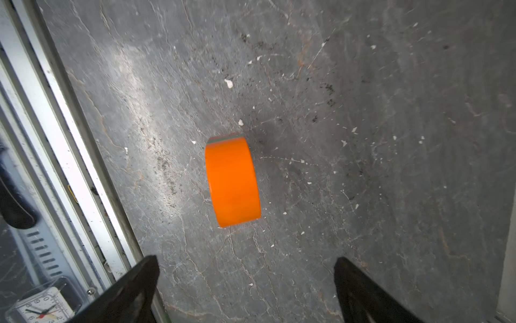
The z-distance from the camera to the clock at column 51, row 304 is 253 mm.
The TCP, moving up or down in the tool frame to center on the clock at column 51, row 304, needs to go 192 mm down.
Compared with the fingertips, the clock at column 51, row 304 sits off to the side by 278 mm left.
